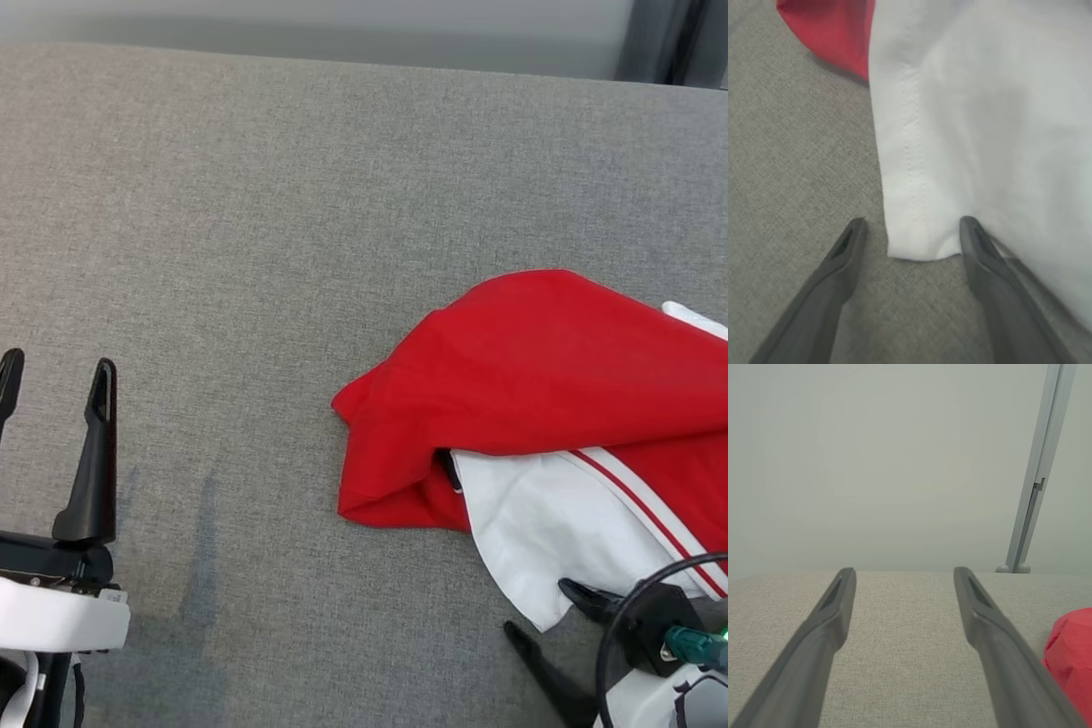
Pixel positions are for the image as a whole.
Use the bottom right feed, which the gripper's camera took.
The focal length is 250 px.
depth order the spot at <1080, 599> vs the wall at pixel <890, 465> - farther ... The wall at pixel <890, 465>.
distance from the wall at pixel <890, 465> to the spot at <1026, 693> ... 64.6 cm.
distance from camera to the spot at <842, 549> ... 73.9 cm.
